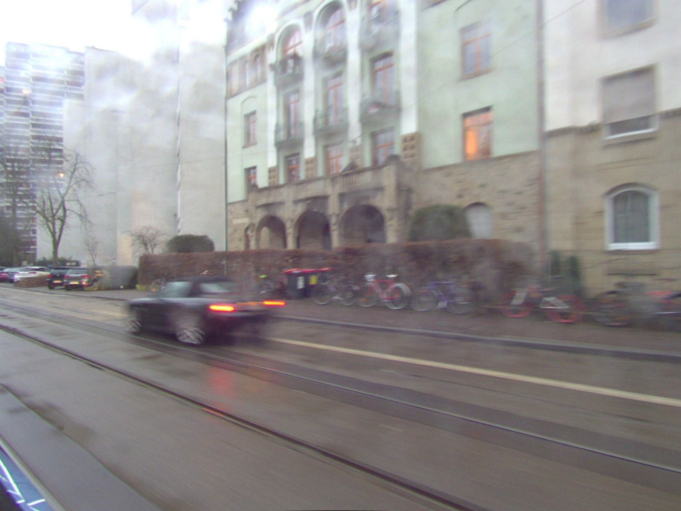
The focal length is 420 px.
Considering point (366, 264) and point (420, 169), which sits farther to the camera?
point (420, 169)

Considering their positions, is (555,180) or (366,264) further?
(555,180)

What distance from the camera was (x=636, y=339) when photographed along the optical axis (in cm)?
809

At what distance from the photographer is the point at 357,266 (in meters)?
13.4

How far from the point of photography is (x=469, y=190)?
1720 cm

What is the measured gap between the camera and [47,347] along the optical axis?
25.0 feet

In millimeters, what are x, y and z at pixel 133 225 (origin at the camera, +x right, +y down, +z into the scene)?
(-18637, -2663, 38042)

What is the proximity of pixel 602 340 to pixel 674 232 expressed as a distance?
6.79m

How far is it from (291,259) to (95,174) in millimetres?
41303

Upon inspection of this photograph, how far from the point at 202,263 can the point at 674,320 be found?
55.8ft

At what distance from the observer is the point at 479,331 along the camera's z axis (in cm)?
1085

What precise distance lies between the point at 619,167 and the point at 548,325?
7.89m

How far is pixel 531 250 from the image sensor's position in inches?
529

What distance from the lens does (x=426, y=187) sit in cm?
1846

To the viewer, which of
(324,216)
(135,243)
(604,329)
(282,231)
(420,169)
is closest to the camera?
(604,329)

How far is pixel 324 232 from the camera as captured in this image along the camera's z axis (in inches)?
867

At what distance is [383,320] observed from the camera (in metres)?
10.5

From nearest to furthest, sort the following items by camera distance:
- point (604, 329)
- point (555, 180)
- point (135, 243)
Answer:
point (604, 329) < point (555, 180) < point (135, 243)

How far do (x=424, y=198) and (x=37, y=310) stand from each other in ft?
49.8

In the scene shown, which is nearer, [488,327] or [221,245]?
[488,327]

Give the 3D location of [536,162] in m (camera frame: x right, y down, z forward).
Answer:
(7.15, -3.29, 15.52)

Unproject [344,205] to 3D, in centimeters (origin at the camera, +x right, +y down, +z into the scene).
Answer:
(15, -217, 1897)

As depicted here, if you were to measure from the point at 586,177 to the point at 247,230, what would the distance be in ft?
62.7
